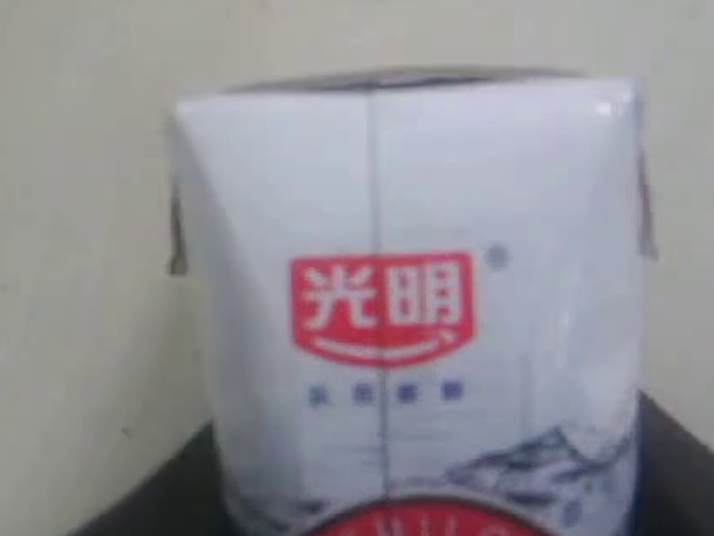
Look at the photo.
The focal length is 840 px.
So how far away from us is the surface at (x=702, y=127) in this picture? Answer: It's about 4.7 inches away.
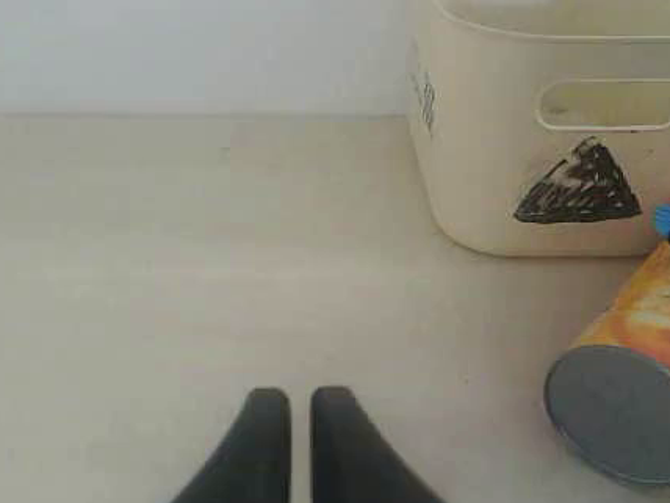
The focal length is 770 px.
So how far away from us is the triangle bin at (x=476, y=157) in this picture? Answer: It's about 17.2 inches away.
